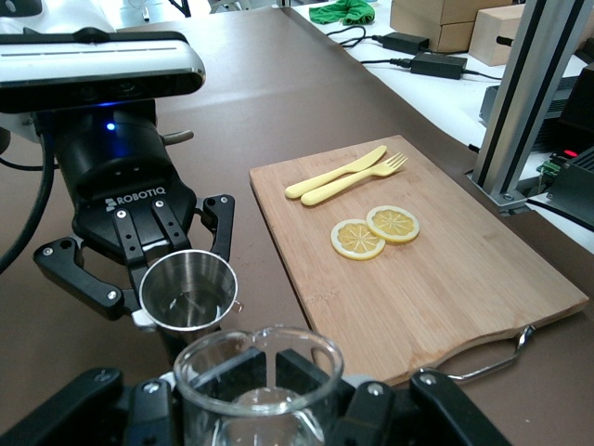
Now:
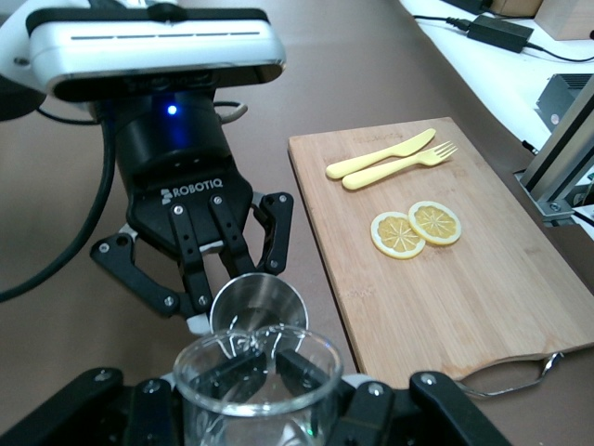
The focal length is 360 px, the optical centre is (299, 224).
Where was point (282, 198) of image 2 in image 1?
[223, 199]
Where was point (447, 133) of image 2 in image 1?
[398, 147]
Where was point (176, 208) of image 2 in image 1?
[119, 212]
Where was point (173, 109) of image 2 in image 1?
[111, 125]
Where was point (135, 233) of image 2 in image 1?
[80, 240]
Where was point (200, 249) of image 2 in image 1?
[144, 248]
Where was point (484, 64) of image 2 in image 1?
[429, 91]
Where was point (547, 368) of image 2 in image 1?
[520, 343]
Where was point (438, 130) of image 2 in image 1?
[389, 146]
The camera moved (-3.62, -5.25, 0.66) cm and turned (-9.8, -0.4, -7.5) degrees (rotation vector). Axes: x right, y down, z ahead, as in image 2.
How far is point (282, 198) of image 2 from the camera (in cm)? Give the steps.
In image 1: (223, 199)
Lens distortion: small
With the camera's turn undone = (223, 199) rotated by (9.8, 0.4, 7.5) degrees = (232, 126)
Disparity in y = 126 - 198 = -72 px
Pixels from centre = 126 - 224 = -98 px
Depth = (focal length × move down - pixels from centre × move ahead) / disparity = (360 × (-5.25) - (-98) × 0.66) / (-72) = (-1890 - (-64.68)) / (-72) = -1825.32 / (-72) = 25.4 cm
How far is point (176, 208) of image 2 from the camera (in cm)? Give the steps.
In image 1: (119, 212)
Lens distortion: small
With the camera's turn undone = (119, 212) rotated by (9.8, 0.4, 7.5) degrees = (125, 126)
Disparity in y = 126 - 208 = -82 px
Pixels from centre = 126 - 224 = -98 px
Depth = (focal length × move down - pixels from centre × move ahead) / disparity = (360 × (-5.25) - (-98) × 0.66) / (-82) = (-1890 - (-64.68)) / (-82) = -1825.32 / (-82) = 22.3 cm
